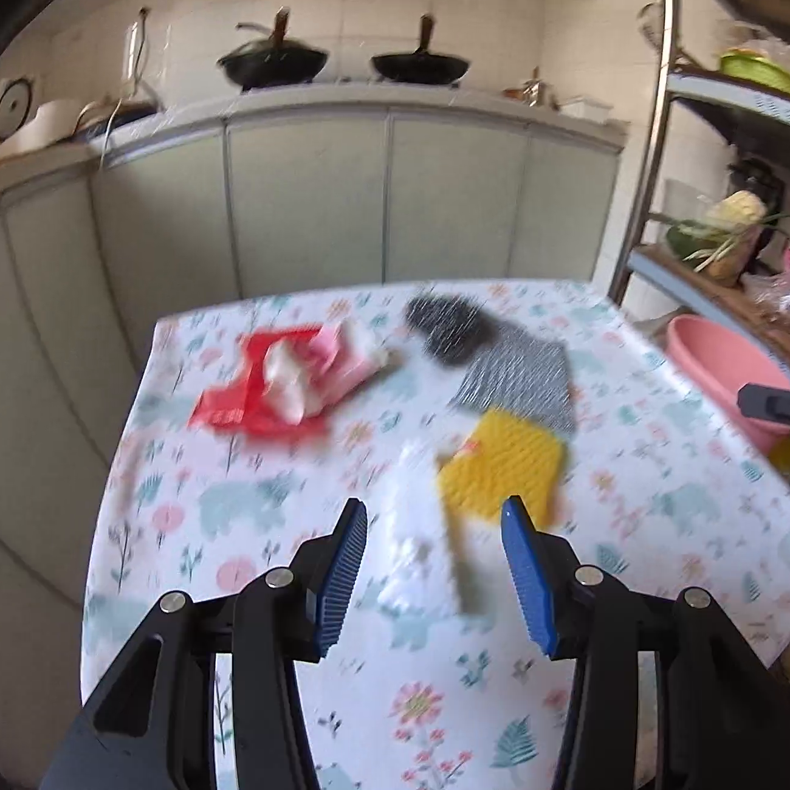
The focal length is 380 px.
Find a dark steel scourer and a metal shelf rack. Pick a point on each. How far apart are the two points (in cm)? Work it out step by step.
Dark steel scourer: at (446, 326), depth ~ 28.5 cm
Metal shelf rack: at (698, 299), depth ~ 50.2 cm
Difference in the image plane ~ 45.6 cm
Depth difference = 50.2 - 28.5 = 21.7 cm
Straight-line distance = sqrt(difference in the image plane**2 + depth difference**2) = sqrt(45.6**2 + 21.7**2) = 50.5 cm
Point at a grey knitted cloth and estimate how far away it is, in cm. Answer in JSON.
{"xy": [519, 380], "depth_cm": 28.7}
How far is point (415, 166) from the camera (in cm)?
80.7
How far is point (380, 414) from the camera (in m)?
0.254
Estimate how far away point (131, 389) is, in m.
0.806
